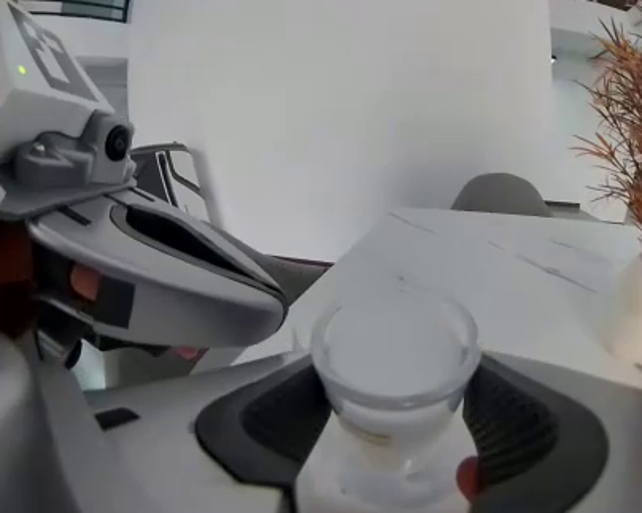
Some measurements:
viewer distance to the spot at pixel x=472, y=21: 0.674 m.
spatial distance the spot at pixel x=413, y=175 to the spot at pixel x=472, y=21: 0.860 m.
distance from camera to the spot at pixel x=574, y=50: 1.453 m.
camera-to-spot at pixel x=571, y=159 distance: 2.179 m.
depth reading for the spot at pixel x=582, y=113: 1.807 m.
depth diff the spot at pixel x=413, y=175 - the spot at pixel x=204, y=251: 1.023 m.
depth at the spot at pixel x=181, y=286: 0.090 m.
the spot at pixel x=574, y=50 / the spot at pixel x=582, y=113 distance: 1.032 m.
